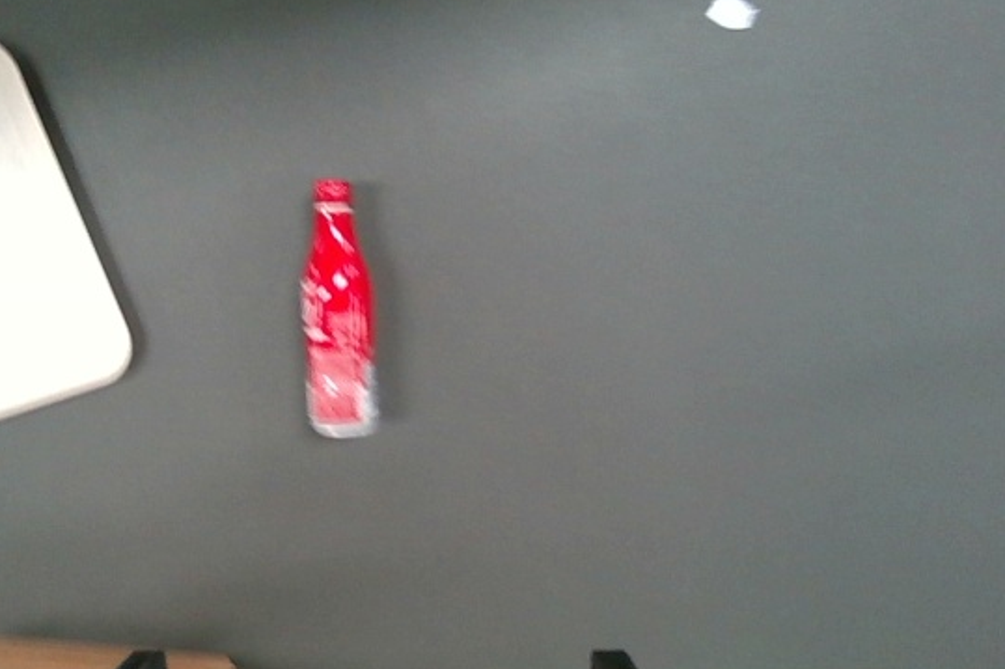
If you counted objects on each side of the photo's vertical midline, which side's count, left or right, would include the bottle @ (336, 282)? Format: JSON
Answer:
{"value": "left"}
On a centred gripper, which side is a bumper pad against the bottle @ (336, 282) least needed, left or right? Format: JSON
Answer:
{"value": "right"}
